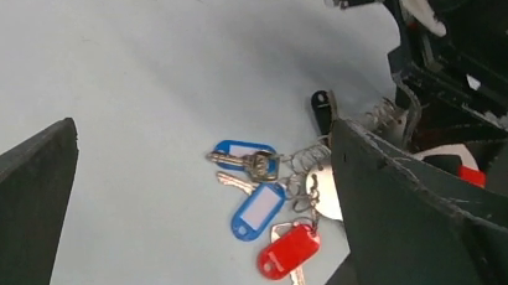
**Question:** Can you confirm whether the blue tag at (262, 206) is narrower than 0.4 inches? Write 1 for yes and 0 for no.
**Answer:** 0

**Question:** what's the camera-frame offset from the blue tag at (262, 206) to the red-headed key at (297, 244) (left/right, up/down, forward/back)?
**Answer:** 0.9 inches right, then 0.9 inches down, then 0.5 inches back

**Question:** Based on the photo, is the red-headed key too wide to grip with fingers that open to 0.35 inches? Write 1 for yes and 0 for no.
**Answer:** 1

